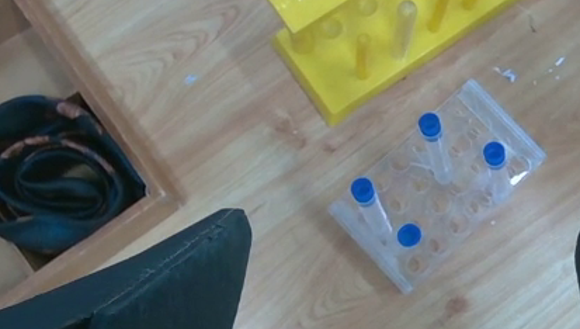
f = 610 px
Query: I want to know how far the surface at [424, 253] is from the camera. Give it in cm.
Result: 40.3 cm
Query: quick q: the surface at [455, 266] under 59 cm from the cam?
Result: yep
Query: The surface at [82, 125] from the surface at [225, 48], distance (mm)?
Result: 122 mm
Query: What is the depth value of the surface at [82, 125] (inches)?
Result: 14.9 in
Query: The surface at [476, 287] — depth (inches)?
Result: 16.0 in
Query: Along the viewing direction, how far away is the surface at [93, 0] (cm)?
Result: 47.3 cm
